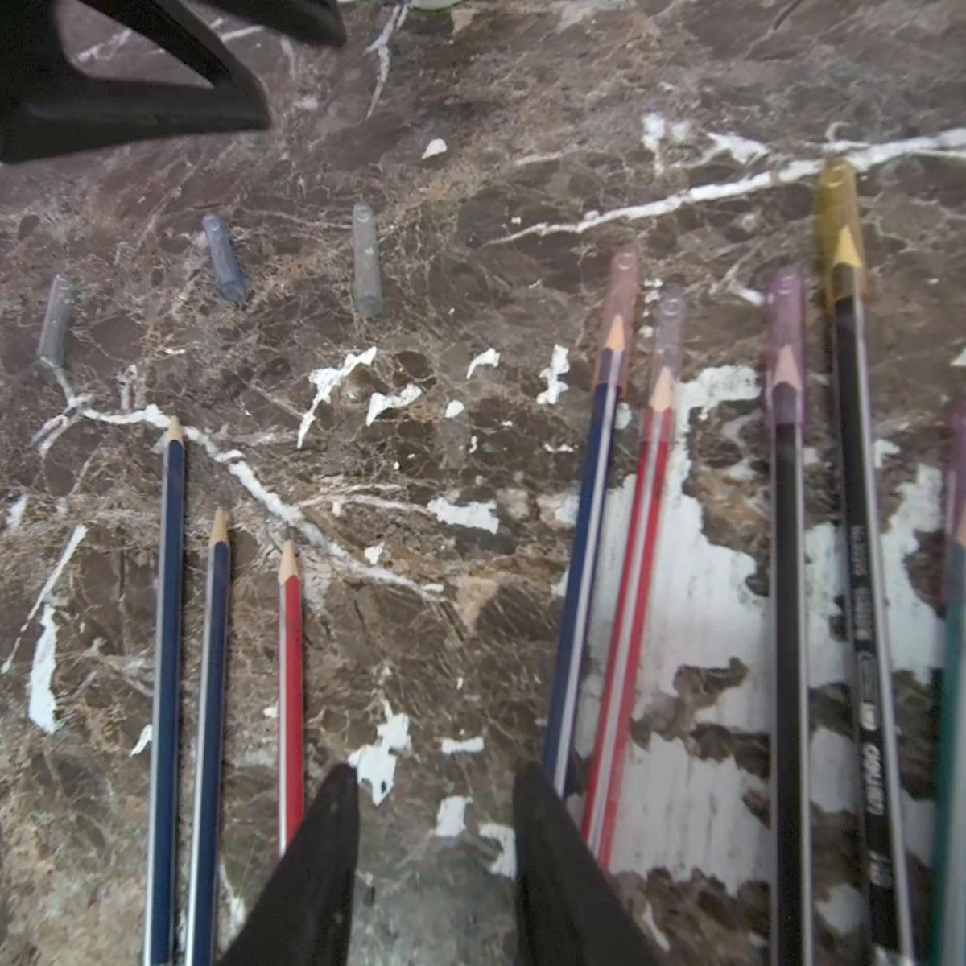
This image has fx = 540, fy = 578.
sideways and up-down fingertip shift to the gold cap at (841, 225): right: 11.7 centimeters, up: 8.1 centimeters
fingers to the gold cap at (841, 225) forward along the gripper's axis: 10.9 centimeters
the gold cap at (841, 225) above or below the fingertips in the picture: above
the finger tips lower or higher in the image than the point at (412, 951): higher
